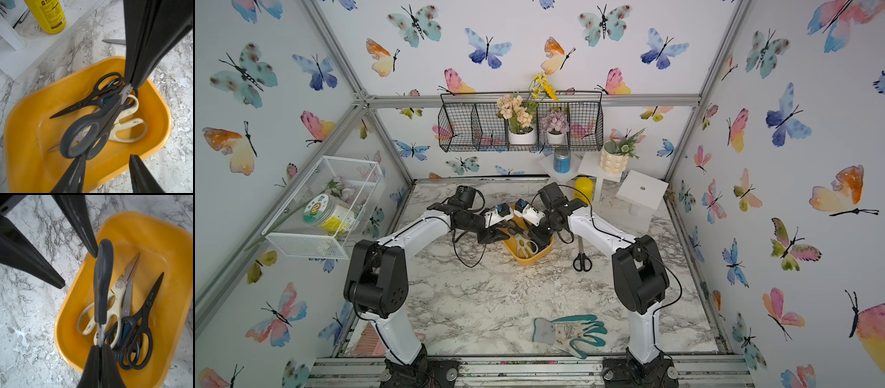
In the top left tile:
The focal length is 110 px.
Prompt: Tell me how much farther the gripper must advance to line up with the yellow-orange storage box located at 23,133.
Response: 8.0 cm.

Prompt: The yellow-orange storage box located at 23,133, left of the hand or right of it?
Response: Left.

